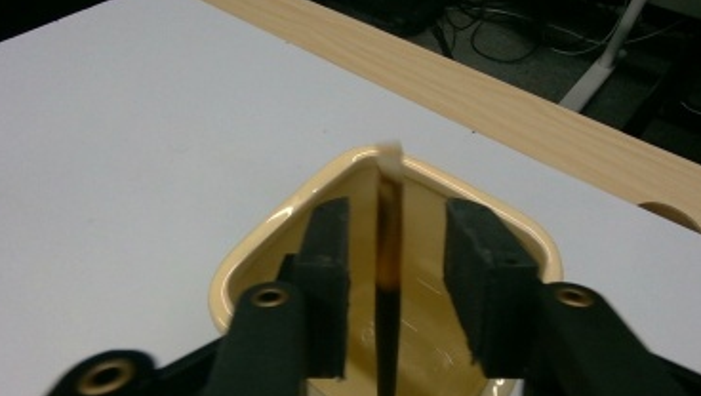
Prompt: how far away is the spot at <618, 217> from the camera in this shot
Response: 25.9cm

Prompt: Work out how far the spot at <578, 103> is from the camera's viewpoint.
Response: 127.2cm

Prompt: Is it the spot at <44, 269> or the spot at <408, 364> that's closer to the camera?
Response: The spot at <408, 364>

Prompt: Along the viewing direction, how far away is the spot at <151, 250>?
Response: 25.0cm

Prompt: Given 21cm, is the spot at <244, 118> nearer the camera than that?
Response: No

Prompt: Work out how far the spot at <423, 107> is from the camera's viewpoint.
Response: 33.1cm

